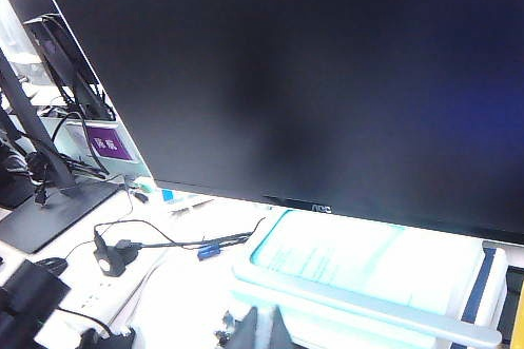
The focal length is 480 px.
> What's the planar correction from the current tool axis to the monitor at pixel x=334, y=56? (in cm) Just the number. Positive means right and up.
[+2.3, -6.6]
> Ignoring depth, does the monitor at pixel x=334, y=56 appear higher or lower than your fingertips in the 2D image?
higher
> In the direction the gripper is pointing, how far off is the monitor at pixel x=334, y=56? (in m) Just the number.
0.288
